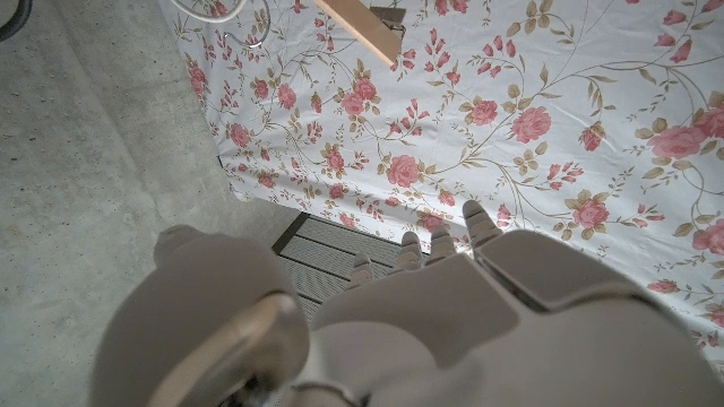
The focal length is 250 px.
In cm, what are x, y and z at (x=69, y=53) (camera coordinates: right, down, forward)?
(-74.6, -37.4, 65.5)

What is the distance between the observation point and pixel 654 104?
41.1cm

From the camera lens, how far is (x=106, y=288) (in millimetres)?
865

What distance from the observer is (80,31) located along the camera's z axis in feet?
2.18

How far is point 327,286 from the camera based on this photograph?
1525 mm

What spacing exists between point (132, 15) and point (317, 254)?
51.84 inches

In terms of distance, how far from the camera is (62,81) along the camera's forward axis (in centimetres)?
65.7

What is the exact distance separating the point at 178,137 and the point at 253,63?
1.609 feet

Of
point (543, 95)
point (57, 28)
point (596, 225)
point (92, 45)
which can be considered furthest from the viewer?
point (92, 45)

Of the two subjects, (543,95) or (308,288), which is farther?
(308,288)

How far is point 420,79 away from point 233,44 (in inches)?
21.05

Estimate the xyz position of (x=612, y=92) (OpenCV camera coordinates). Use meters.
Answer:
(0.432, -0.183, 0.425)

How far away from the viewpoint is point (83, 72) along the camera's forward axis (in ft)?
2.26

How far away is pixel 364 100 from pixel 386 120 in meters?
0.07

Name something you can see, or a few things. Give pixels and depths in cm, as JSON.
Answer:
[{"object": "floral cloth", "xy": [543, 102], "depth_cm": 47.1}]

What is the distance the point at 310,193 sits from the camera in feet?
2.81

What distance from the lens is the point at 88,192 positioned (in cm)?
76.1

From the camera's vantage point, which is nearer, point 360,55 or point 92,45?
point 360,55
